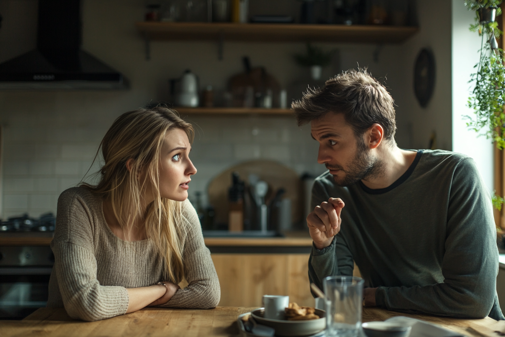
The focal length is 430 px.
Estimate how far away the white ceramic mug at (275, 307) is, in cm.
100.6
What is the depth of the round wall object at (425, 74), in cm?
275.5
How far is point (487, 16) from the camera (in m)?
1.714
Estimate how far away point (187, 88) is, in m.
2.953
